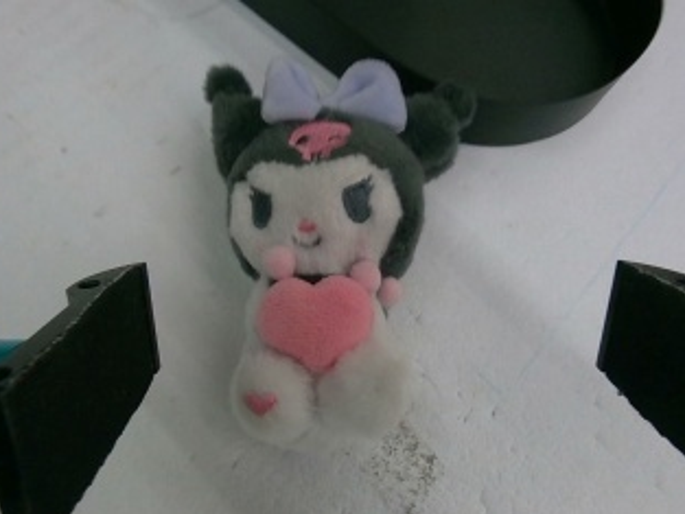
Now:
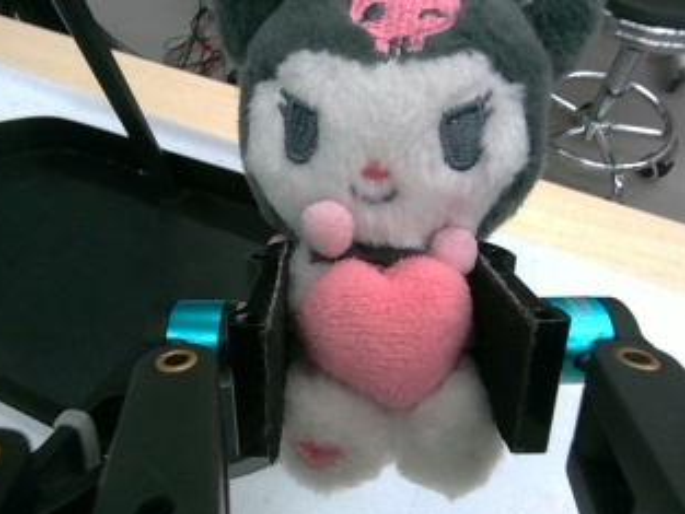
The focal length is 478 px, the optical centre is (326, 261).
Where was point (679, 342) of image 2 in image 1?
out of view
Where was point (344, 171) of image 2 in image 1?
moved
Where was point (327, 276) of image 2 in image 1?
moved
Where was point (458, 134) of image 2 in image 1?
moved
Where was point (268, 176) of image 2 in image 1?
moved
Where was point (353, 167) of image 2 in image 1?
moved
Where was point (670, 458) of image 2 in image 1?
on the gripper
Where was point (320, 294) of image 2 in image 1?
moved
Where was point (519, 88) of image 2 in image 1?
moved
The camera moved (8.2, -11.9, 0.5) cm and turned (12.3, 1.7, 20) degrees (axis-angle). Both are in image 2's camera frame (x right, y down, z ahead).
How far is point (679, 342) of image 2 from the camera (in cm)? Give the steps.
In image 1: out of view, so can't triangulate
Depth: about 23.8 cm
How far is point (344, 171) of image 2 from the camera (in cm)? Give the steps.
In image 1: it moved, so can't triangulate
Depth: about 8.5 cm
